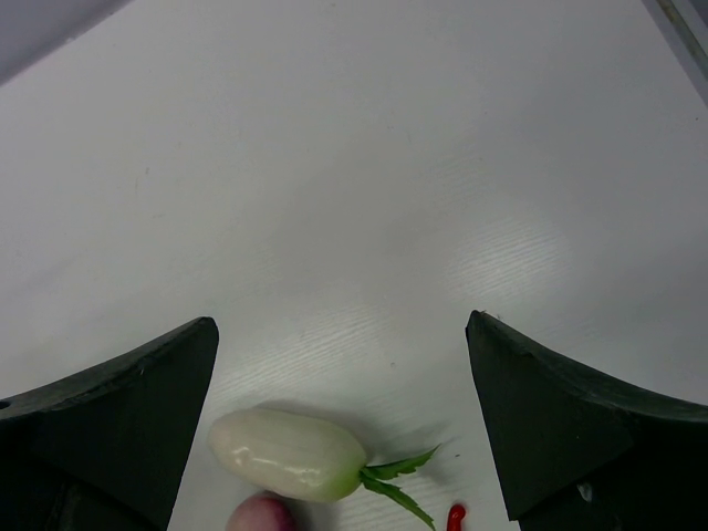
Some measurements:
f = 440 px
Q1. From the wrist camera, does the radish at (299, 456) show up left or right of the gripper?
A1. In the photo, the radish at (299, 456) is found to the left of the gripper.

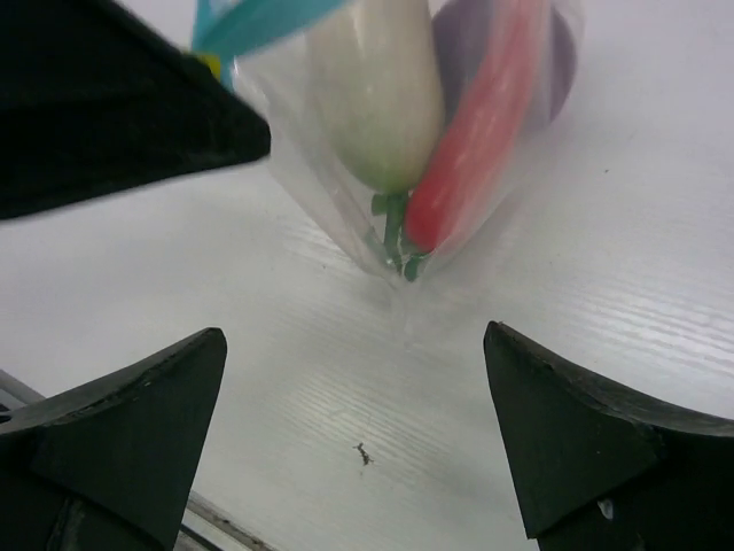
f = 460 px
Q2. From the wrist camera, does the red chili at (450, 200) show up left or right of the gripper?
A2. In the photo, the red chili at (450, 200) is found to the right of the gripper.

